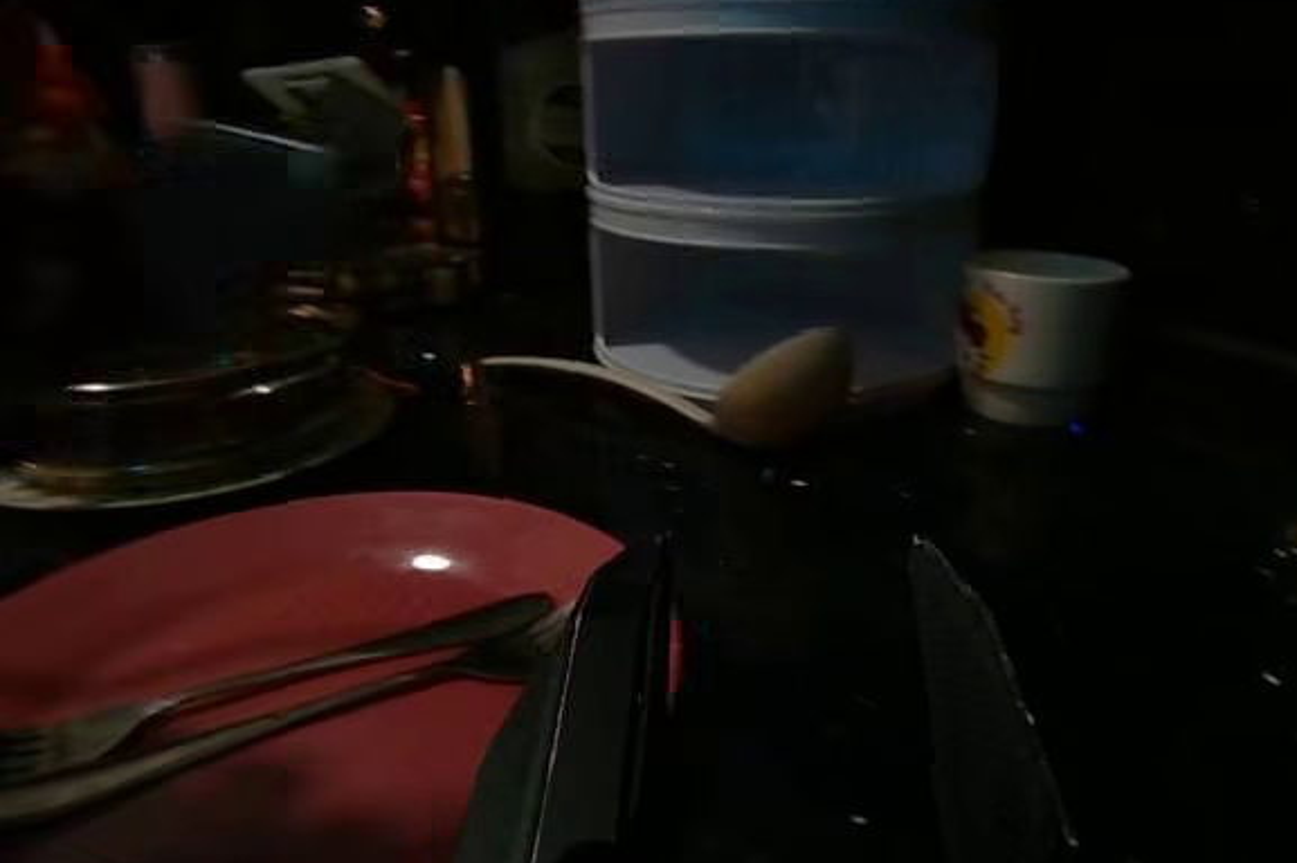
The range from the camera to the plate is 28.1 cm.
Side to side, the width of the mug is about 7.7 cm.
From the plate to the mug it is 37.6 cm.
The fork appears at a camera distance of 25.3 cm.
